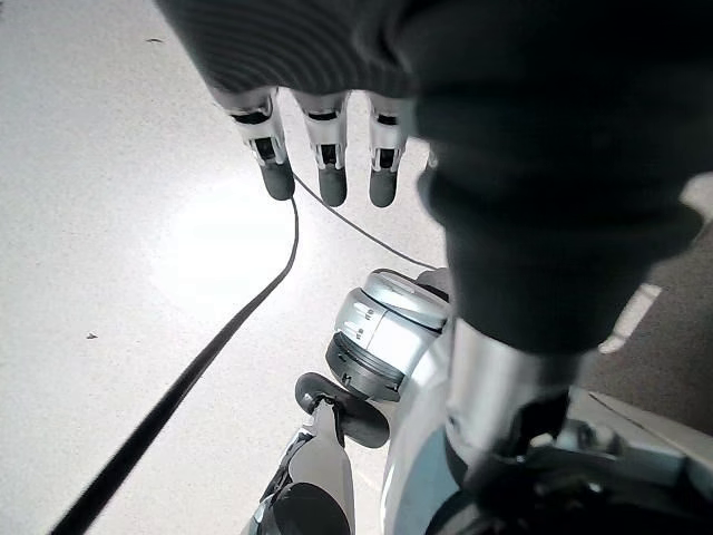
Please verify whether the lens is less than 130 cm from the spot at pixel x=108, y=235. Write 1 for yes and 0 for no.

1

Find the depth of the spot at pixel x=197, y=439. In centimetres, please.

69.0 cm

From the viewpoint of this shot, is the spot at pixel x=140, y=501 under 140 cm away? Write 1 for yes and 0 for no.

1

